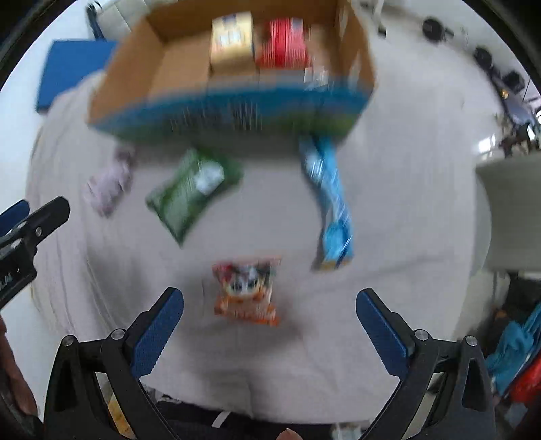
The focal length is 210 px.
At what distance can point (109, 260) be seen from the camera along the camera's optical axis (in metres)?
0.29

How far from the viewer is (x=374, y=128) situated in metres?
0.26

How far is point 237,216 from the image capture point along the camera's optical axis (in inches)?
10.86

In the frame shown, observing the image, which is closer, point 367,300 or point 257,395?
point 367,300

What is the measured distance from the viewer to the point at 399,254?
25.4cm

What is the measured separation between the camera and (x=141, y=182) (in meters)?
0.29

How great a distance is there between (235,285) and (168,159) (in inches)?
8.49

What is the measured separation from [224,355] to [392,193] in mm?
348

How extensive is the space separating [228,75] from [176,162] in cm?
16.8

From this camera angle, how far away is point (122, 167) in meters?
0.29

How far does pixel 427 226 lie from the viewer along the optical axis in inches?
9.79

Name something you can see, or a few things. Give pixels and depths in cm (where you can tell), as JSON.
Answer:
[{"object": "red pack", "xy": [282, 42]}, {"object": "orange pack", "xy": [248, 292], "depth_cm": 26.0}, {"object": "blue pack", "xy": [333, 206], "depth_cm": 24.3}, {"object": "green pack", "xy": [192, 191], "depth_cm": 25.6}, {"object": "open cardboard box", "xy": [122, 78]}, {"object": "yellow pack", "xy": [233, 42]}]

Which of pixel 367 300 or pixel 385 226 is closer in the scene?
pixel 367 300

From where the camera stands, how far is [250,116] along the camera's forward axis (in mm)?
200

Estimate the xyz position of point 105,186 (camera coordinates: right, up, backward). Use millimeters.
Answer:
(-286, 75, -277)

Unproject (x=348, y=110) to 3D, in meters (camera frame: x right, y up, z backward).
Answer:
(0.077, 0.115, -0.167)

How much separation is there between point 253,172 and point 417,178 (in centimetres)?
24.5
